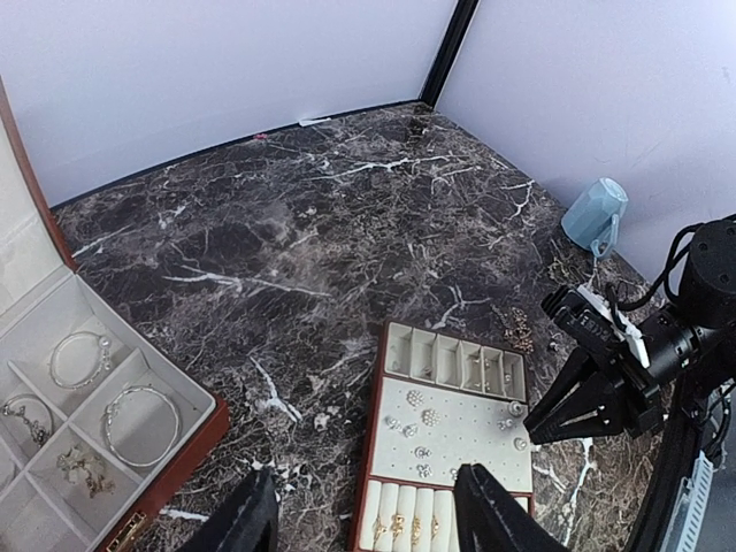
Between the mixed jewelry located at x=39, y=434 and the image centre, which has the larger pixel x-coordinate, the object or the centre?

the centre

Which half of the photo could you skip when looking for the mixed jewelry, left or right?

right

